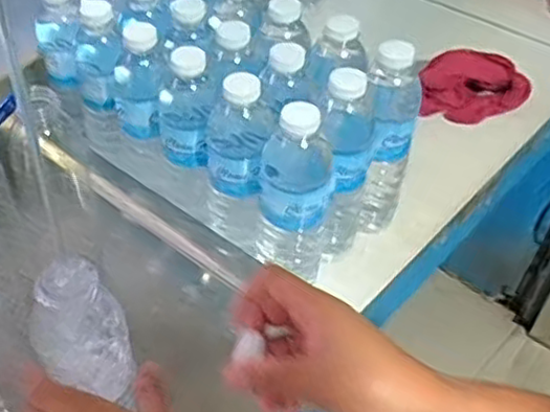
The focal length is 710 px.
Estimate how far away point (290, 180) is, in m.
0.589
